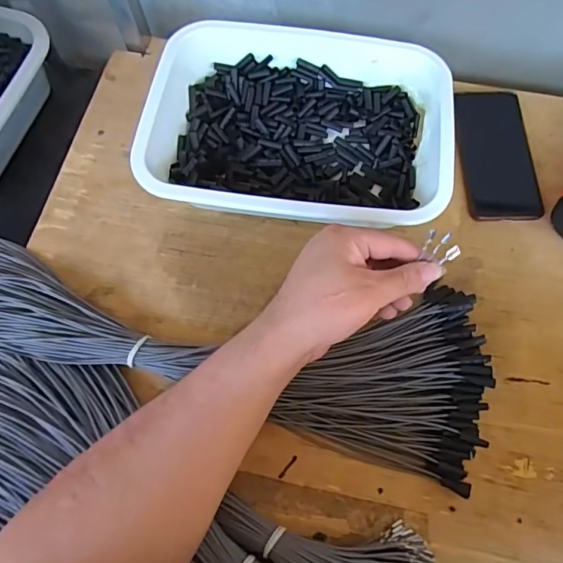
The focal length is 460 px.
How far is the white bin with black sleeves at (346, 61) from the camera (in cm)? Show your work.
Edges: (142, 107), (454, 142)
Actual span across the line of sight ≈ 32.6 cm
Span in the image = √((454 - 142)² + (142 - 107)²) = 314 px
Depth = focal length · actual span / span in the image = 460 · 32.6 / 314 = 47.8 cm
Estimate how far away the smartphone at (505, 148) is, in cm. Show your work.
Edges: (483, 92), (508, 220)
Actual span across the line of sight ≈ 14.6 cm
Span in the image = √((508 - 483)² + (220 - 92)²) = 130 px
Depth = focal length · actual span / span in the image = 460 · 14.6 / 130 = 51.7 cm
